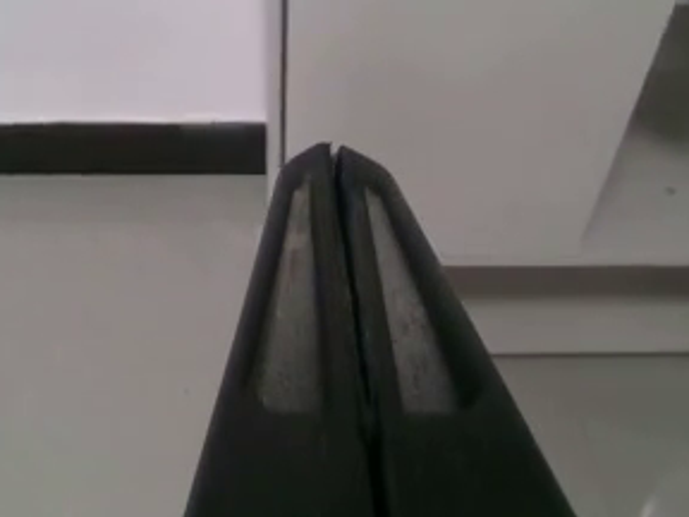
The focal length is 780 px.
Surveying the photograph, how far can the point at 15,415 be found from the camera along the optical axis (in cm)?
68.0

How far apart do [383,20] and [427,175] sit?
0.461ft

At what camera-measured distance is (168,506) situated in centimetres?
64.5

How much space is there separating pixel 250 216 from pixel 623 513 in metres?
0.459

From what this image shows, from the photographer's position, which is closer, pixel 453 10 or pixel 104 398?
pixel 453 10

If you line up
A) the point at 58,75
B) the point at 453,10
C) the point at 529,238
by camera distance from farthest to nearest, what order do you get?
the point at 58,75
the point at 529,238
the point at 453,10

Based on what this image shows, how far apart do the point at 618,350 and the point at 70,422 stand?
53.0 cm

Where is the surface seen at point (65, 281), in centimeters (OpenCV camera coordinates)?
(-29.1, 2.4, 77.6)

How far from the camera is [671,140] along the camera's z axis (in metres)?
0.772

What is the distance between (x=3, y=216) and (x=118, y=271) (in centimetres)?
15.7

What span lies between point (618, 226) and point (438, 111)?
0.244 meters

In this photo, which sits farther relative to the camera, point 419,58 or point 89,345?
point 89,345

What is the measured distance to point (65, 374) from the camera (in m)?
0.711

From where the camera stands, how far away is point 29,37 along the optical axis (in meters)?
0.751

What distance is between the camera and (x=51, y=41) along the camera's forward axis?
2.488 ft

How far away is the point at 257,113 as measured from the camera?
0.843 metres

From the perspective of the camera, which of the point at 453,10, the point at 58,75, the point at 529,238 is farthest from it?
the point at 58,75

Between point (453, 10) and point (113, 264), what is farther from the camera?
point (113, 264)

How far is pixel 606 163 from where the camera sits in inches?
23.41

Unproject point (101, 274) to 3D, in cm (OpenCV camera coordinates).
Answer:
(-25.6, 1.6, 78.5)

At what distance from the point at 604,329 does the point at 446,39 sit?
0.408m

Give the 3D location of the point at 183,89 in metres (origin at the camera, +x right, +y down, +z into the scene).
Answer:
(-0.179, -0.184, 0.817)

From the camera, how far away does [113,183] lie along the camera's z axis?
0.864m
